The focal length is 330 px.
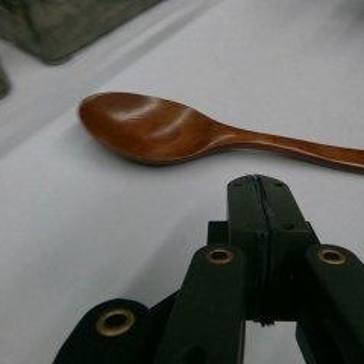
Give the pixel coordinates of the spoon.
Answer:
(208, 137)

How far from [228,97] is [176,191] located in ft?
0.24

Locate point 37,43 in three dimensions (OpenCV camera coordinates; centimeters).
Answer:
(-8.1, -7.9, 19.8)

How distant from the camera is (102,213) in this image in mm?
152

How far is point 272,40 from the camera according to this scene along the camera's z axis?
0.23 metres

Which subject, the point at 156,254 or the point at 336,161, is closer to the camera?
the point at 156,254

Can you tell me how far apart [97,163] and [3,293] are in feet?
0.22

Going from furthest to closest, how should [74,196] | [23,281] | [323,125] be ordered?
1. [323,125]
2. [74,196]
3. [23,281]

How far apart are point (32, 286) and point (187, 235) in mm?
62

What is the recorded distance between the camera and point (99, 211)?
0.15 metres

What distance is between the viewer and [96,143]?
0.572 feet

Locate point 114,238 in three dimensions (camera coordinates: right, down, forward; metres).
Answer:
(-0.028, 0.024, 0.145)

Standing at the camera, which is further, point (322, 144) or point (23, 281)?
point (322, 144)

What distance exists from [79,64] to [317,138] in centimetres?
14.9

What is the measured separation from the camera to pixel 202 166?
16.7cm

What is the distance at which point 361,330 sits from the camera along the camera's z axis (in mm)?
47

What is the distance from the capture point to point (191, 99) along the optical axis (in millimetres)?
195

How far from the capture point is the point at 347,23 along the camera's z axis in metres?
0.25
